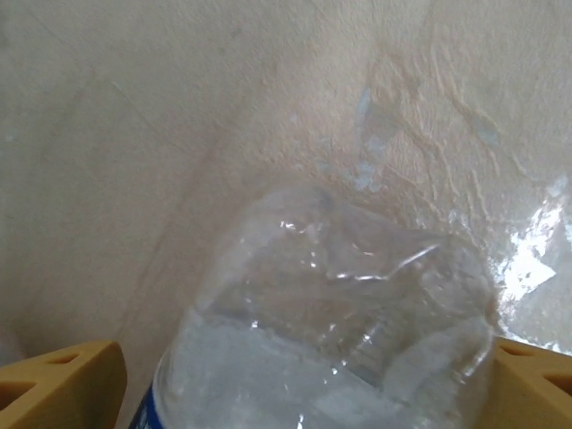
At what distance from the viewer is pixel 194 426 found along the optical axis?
73 millimetres

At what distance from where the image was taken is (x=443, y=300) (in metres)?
0.10

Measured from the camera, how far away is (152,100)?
0.11 m

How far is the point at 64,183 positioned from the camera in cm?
11.8

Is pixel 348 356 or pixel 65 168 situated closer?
pixel 348 356

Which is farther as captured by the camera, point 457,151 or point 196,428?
point 457,151

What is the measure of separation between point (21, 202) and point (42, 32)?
0.06m

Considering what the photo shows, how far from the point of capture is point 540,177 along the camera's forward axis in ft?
0.32

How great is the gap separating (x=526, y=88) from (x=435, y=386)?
0.260 ft

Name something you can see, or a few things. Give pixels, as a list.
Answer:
- crushed clear bottle [325,334]

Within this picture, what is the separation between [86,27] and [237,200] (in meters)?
0.07

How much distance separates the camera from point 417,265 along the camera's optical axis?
0.10m

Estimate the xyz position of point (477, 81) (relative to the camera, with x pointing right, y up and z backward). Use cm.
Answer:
(5.1, 3.5, -10.0)

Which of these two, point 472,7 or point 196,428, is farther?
point 472,7

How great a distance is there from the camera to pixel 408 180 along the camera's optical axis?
0.338 feet

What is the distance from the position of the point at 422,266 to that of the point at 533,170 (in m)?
0.04

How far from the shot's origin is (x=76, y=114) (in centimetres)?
11.6

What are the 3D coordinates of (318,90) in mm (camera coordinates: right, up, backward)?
(9, 35, -106)
